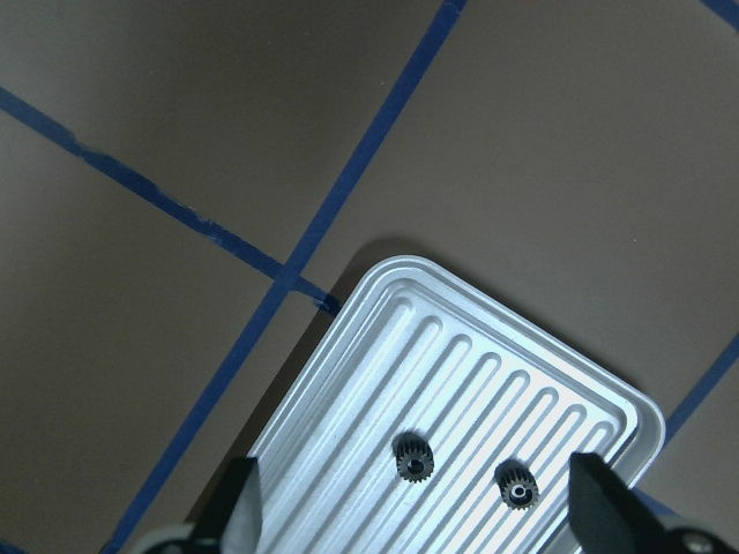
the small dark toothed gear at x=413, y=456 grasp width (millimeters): 21
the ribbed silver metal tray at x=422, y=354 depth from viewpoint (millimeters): 305
